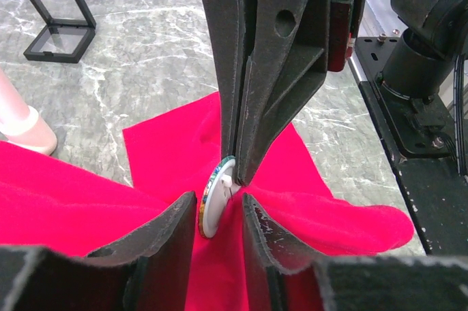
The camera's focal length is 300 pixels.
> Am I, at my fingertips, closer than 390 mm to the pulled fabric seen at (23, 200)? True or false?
true
